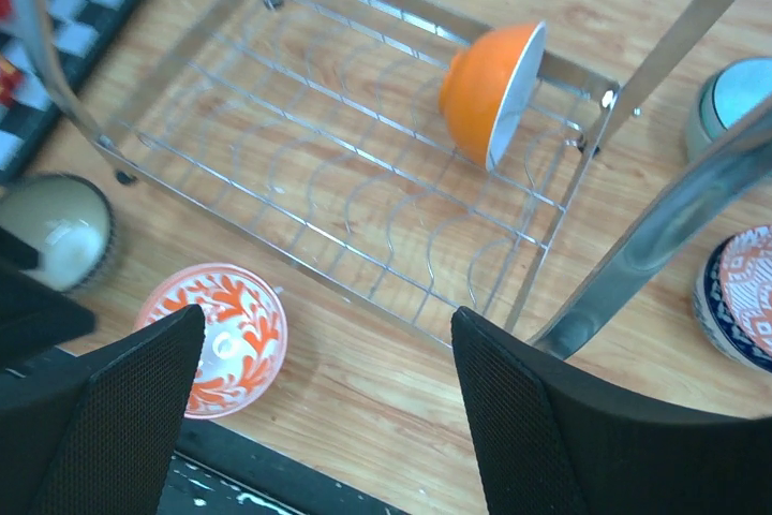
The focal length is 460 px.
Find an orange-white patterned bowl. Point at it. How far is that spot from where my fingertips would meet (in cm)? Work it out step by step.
Where the fingertips would meet: at (325, 315), depth ~ 14.9 cm
Orange-white patterned bowl: at (747, 295), depth ~ 33.7 cm
Forward = object depth - fingertip depth = 33.7 - 14.9 = 18.8 cm
Right of the fingertips ~ 30.4 cm
Down from the fingertips ~ 1.1 cm
Straight-line distance = sqrt(forward**2 + right**2 + down**2) = sqrt(18.8**2 + 30.4**2 + 1.1**2) = 35.8 cm
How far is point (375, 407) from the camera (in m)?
0.376
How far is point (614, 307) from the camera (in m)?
0.219
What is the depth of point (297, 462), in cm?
36.4
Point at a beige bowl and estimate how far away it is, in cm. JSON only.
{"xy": [53, 209], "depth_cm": 40.2}
